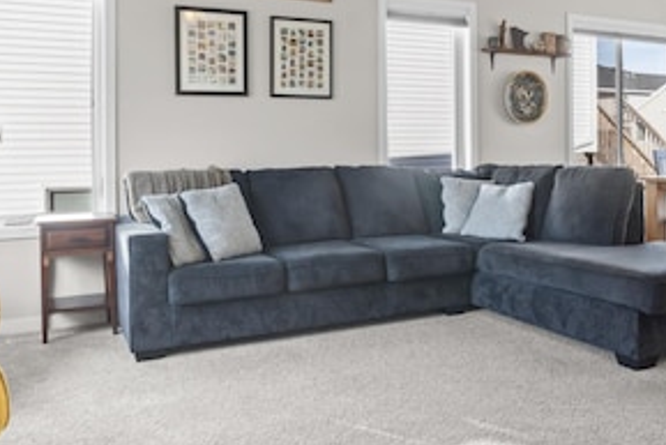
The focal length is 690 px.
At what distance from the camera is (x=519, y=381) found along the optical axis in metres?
3.22

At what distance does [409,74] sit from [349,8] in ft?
2.35

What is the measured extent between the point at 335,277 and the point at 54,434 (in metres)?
1.66

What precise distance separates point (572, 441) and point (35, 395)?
2.34m

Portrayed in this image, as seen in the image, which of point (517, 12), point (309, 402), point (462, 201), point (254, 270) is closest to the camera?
point (309, 402)

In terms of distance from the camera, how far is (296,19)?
4.95 metres

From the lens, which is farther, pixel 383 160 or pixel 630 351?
pixel 383 160

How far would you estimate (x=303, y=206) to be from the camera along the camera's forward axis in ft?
15.4

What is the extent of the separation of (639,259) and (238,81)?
2.86m

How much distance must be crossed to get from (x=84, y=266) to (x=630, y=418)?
10.9ft

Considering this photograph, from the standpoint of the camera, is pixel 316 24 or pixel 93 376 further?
pixel 316 24

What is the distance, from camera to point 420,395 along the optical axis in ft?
10.3

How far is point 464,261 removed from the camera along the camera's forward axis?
4388 millimetres

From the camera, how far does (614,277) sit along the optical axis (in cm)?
331

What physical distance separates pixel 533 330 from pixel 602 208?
0.87m

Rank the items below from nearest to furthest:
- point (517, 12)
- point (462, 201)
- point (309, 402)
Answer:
point (309, 402) → point (462, 201) → point (517, 12)

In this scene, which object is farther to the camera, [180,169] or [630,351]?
[180,169]

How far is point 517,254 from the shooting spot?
401 centimetres

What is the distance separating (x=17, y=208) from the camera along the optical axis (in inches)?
177

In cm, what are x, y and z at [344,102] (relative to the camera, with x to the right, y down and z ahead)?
(10, -90, 515)

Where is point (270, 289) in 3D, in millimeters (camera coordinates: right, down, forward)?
(-322, 355, 3984)

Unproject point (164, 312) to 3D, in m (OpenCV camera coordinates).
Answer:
(-0.85, 0.45, 3.85)

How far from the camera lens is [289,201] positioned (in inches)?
184
